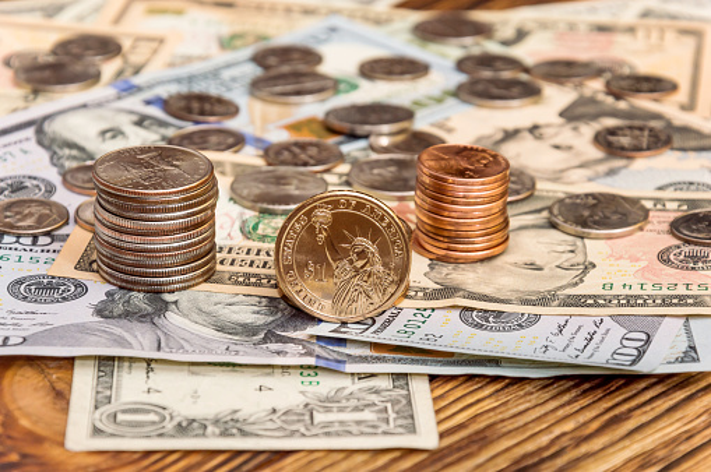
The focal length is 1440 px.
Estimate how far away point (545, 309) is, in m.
0.313
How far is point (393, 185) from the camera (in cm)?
36.3
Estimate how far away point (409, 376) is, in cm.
29.6
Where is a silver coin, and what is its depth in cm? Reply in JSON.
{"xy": [598, 215], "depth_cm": 34.9}
